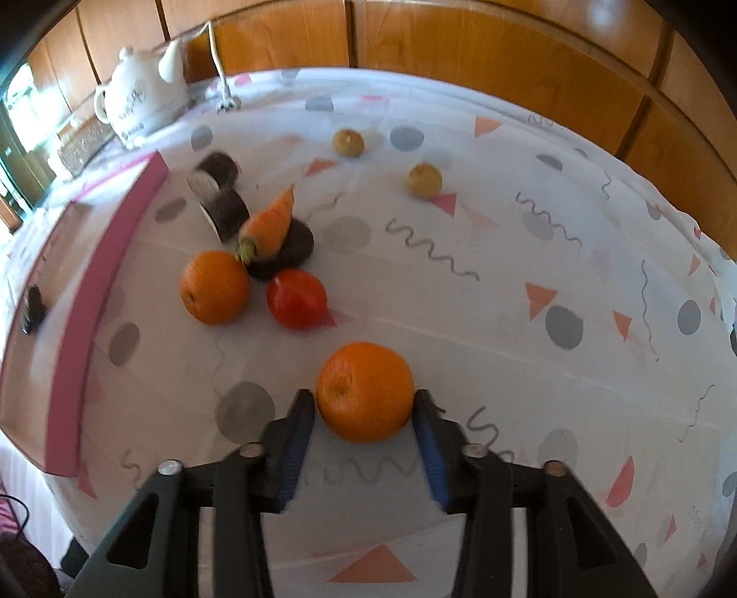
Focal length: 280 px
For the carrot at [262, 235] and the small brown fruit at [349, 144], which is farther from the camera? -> The small brown fruit
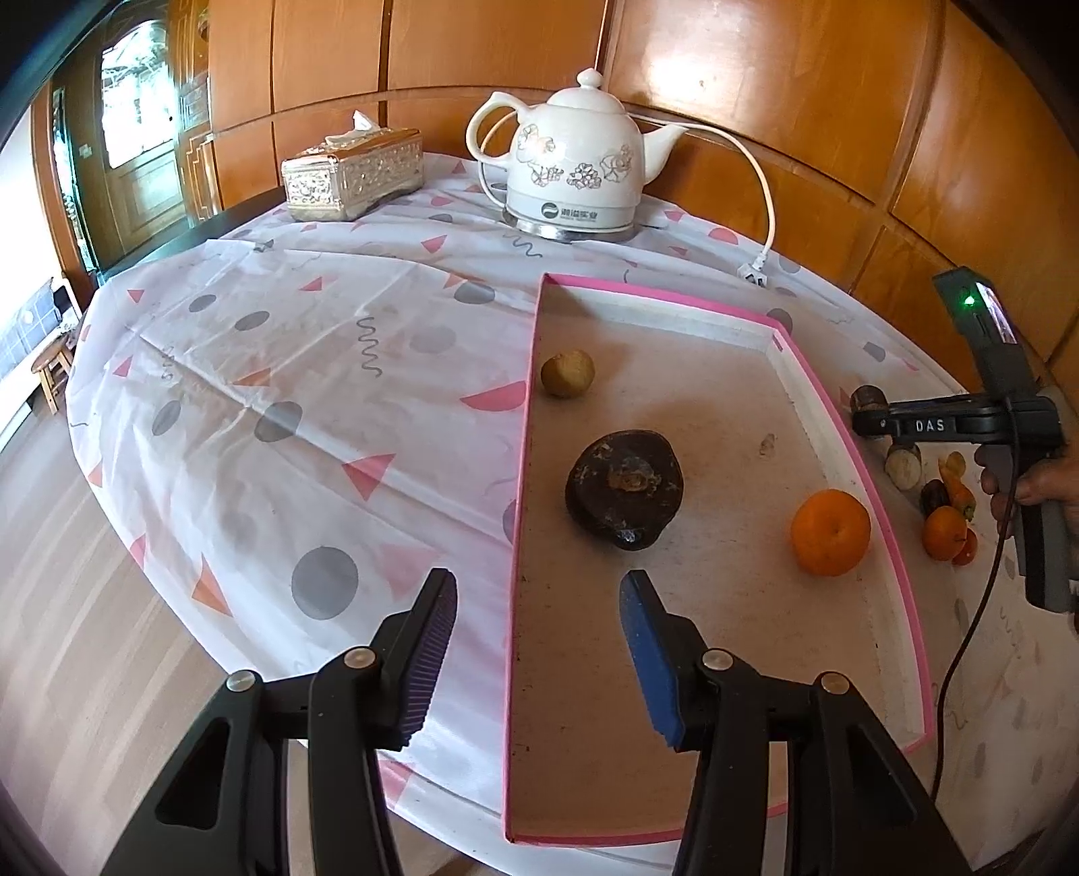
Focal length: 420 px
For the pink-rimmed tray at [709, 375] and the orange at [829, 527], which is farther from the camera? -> The pink-rimmed tray
